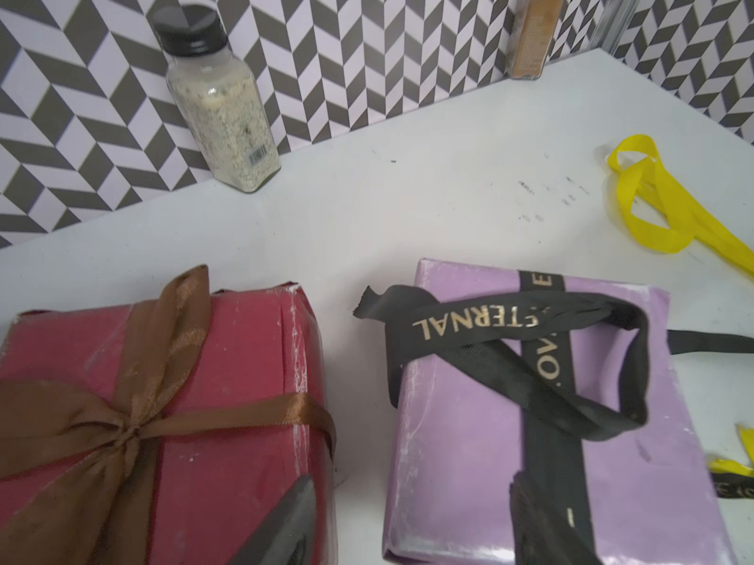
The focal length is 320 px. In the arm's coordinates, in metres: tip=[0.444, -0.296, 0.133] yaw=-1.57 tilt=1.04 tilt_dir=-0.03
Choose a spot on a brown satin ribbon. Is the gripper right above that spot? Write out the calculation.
Brown satin ribbon: pixel (26, 424)
Where the gripper would land: (386, 485)
Error right in the picture ≈ -0.140 m
Error up in the picture ≈ 0.018 m
Picture right, in the arm's axes = (cos(yaw), sin(yaw)) = (cos(-1.57), sin(-1.57)) = (0.001, -1.000)
Picture up, in the arm's axes = (-sin(yaw), cos(yaw)) = (1.000, 0.001)
Move = error right × picture right + error up × picture up = -0.140 × (0.001, -1.000) + 0.018 × (1.000, 0.001) = (0.018, 0.140) m
Goal = tip + move = (0.444, -0.296) + (0.018, 0.140) = (0.462, -0.156) m
Distance to move = √(0.018² + 0.140²) = 0.141 m
Lined up (within 0.02 m)? 0.141 ≥ 0.02, so no
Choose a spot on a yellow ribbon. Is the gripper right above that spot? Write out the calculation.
Yellow ribbon: pixel (644, 179)
Where the gripper would land: (386, 485)
Error right in the picture ≈ 0.278 m
Error up in the picture ≈ 0.275 m
Picture right, in the arm's axes = (cos(yaw), sin(yaw)) = (cos(-1.57), sin(-1.57)) = (0.001, -1.000)
Picture up, in the arm's axes = (-sin(yaw), cos(yaw)) = (1.000, 0.001)
Move = error right × picture right + error up × picture up = 0.278 × (0.001, -1.000) + 0.275 × (1.000, 0.001) = (0.275, -0.278) m
Goal = tip + move = (0.444, -0.296) + (0.275, -0.278) = (0.719, -0.574) m
Distance to move = √(0.275² + (-0.278)²) = 0.391 m
Lined up (within 0.02 m)? 0.391 ≥ 0.02, so no
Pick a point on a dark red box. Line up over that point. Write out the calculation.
Dark red box: pixel (226, 475)
Where the gripper would land: (386, 485)
Error right in the picture ≈ -0.063 m
Error up in the picture ≈ 0.002 m
Picture right, in the arm's axes = (cos(yaw), sin(yaw)) = (cos(-1.57), sin(-1.57)) = (0.001, -1.000)
Picture up, in the arm's axes = (-sin(yaw), cos(yaw)) = (1.000, 0.001)
Move = error right × picture right + error up × picture up = -0.063 × (0.001, -1.000) + 0.002 × (1.000, 0.001) = (0.002, 0.063) m
Goal = tip + move = (0.444, -0.296) + (0.002, 0.063) = (0.446, -0.233) m
Distance to move = √(0.002² + 0.063²) = 0.063 m
Lined up before moving (within 0.02 m)? 0.063 ≥ 0.02, so no
